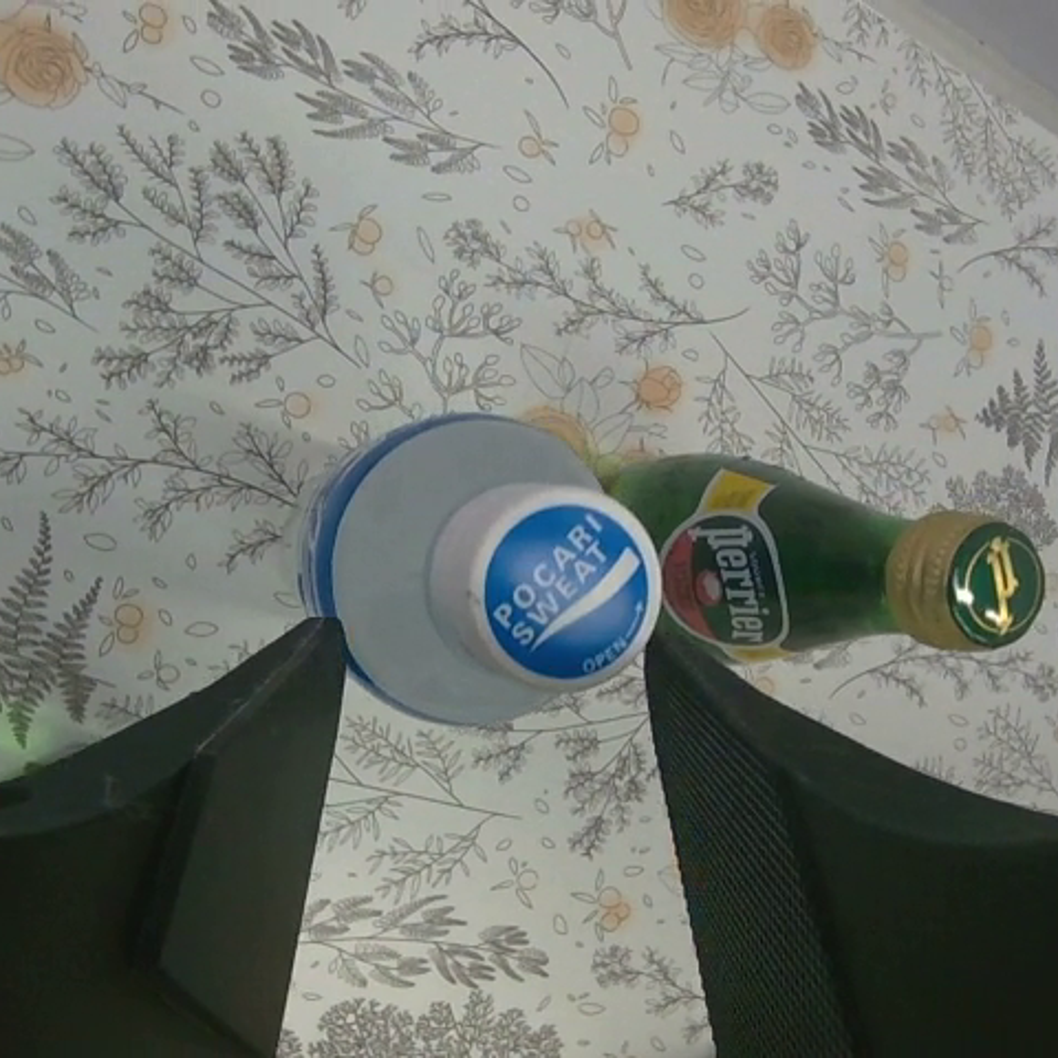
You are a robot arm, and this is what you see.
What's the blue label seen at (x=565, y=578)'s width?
0.024 meters
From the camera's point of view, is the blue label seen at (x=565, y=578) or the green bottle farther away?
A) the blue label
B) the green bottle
B
